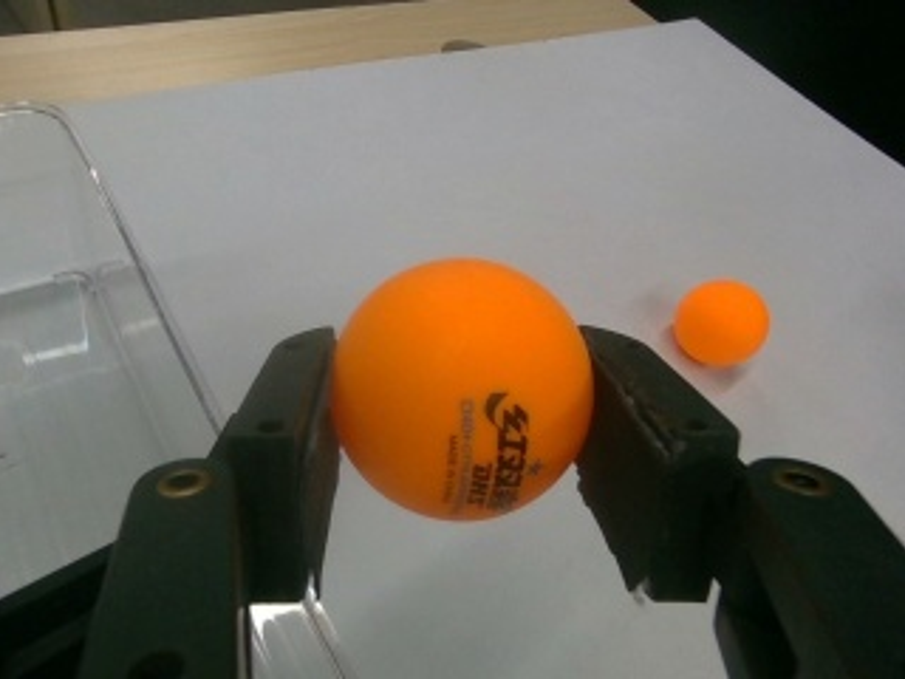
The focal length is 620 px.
Were the loose ball at pixel (722, 323) exchanged with an item placed at the very middle of the picture, in which direction, right or left, would the item be carried?
(A) right (B) left
-> A
For the longest reach from an image edge to the loose ball at pixel (722, 323), should the arm enter from the left or right edge?
(A) left (B) right
-> A
